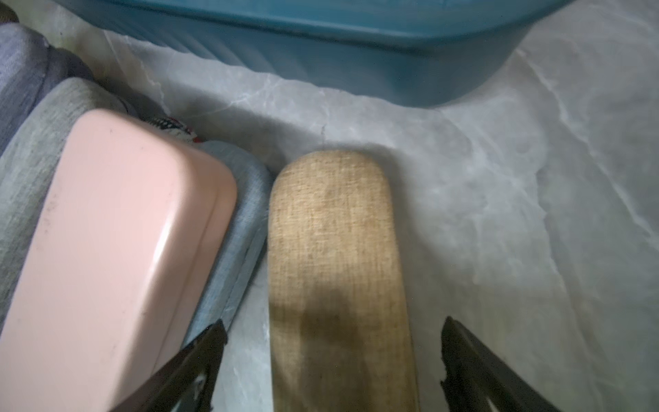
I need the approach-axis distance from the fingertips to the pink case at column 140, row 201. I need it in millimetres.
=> 13 millimetres
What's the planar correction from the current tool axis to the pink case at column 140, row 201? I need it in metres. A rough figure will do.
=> Left by 0.07 metres, up by 0.05 metres
